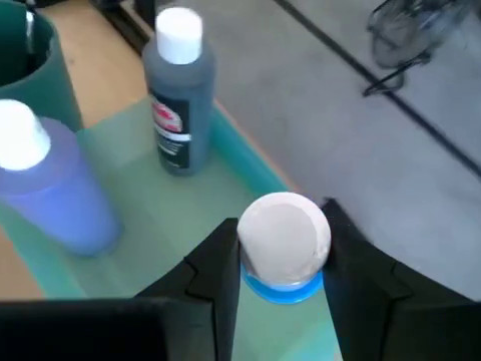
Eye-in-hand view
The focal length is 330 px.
How wide is the white cap where the fingers would close on it? Answer in inches. A rough figure will do.
Answer: 1in
Please report the distance between the lens and the white cap. Answer in inches. A rough figure will do.
Answer: 4in
I need the actual distance from the purple bottle seen at <44, 191> to the grey bottle seen at <179, 102>, not the on-screen one. Answer in inches. A rough figure will do.
Answer: 4in
Of the purple bottle seen at <44, 191> and the grey bottle seen at <179, 102>, which lies nearer to the camera?
Answer: the purple bottle
